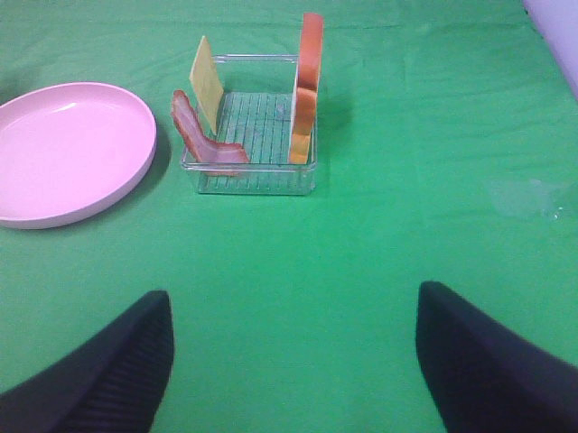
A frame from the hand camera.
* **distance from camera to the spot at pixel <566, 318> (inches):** 14.8
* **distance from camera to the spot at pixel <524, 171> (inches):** 19.2
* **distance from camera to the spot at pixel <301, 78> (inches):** 16.5
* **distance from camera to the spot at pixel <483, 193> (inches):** 18.4
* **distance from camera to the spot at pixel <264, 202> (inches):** 18.3
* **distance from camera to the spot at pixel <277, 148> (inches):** 20.3
